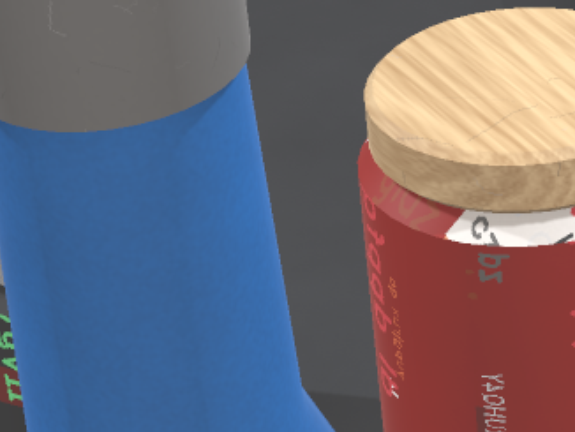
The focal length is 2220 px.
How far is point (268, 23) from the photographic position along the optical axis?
2.793 feet

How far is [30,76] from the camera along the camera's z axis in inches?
8.47

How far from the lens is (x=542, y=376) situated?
482 millimetres

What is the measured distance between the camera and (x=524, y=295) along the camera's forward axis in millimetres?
471
